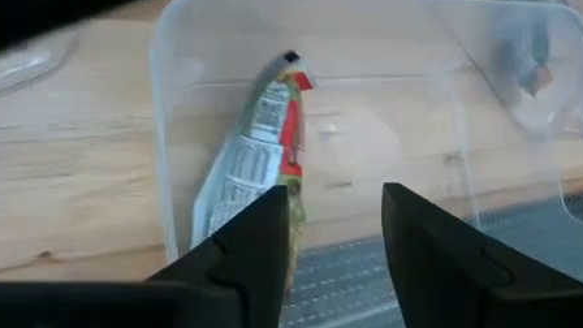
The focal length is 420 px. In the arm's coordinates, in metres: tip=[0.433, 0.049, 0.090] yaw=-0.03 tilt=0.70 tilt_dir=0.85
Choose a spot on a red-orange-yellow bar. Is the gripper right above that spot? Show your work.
Red-orange-yellow bar: at (259, 147)
Going straight down, the gripper lands at: (228, 206)
Gap right in the picture ~ 0.000 m
Gap up in the picture ~ 0.022 m
Picture right, in the arm's axes = (cos(yaw), sin(yaw)) = (cos(-0.03), sin(-0.03)) = (1.000, -0.030)
Picture up, in the arm's axes = (-sin(yaw), cos(yaw)) = (0.030, 1.000)
Move = gap right * picture right + gap up * picture up = 0.000 * (1.000, -0.030) + 0.022 * (0.030, 1.000) = (0.001, 0.022) m
New position = tip + move = (0.433, 0.049) + (0.001, 0.022) = (0.434, 0.071) m
Length of the move = sqrt(0.001**2 + 0.022**2) = 0.022 m
Lined up (within 0.02 m)? 0.022 >= 0.02, so no
